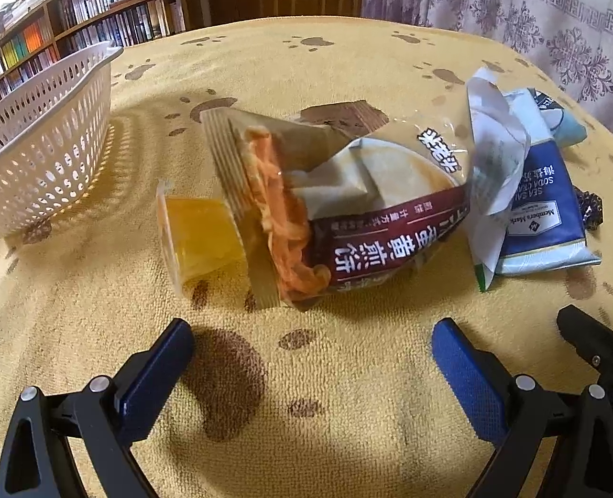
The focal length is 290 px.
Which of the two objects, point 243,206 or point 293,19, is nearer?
point 243,206

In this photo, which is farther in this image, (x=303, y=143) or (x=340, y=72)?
(x=340, y=72)

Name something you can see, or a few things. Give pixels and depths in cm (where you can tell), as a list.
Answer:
- basket (27, 165)
- bags (361, 213): 9.1 cm

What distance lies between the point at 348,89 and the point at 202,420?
0.829 ft

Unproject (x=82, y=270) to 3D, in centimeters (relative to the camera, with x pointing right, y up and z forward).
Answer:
(-12.2, -1.3, 12.6)

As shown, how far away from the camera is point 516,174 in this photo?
0.095 m

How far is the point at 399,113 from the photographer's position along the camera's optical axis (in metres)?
0.204

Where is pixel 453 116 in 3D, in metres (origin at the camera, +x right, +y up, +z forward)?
(0.061, 0.055, 0.102)

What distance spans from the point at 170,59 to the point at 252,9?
52.90 inches

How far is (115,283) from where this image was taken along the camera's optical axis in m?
0.124

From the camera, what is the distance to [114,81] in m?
0.258

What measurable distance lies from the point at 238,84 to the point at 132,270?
0.628 ft

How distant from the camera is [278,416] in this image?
96 mm

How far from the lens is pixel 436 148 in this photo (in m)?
0.099

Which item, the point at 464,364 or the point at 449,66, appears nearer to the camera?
the point at 464,364

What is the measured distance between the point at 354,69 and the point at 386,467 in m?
0.309

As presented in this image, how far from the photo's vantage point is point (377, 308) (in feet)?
0.394

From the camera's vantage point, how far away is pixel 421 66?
267mm
